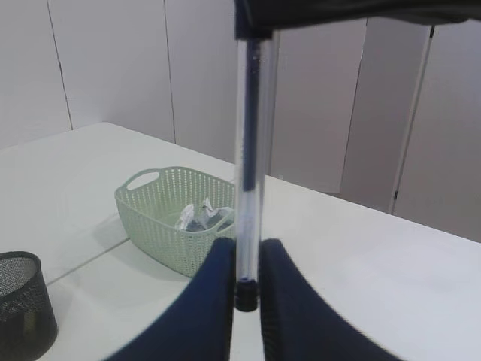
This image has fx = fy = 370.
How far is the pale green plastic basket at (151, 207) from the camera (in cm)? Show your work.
Physical size ≈ 17.2 cm
Edge pixels: (139, 247), (212, 176)
Size in pixels = sqrt((212 - 139)^2 + (247 - 176)^2) = 102 px
Depth = focal length * physical size / size in pixels = 370 * 17.2 / 102 = 62.4 cm
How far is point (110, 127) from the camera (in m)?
1.181
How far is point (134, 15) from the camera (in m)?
1.234
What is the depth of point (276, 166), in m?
2.179
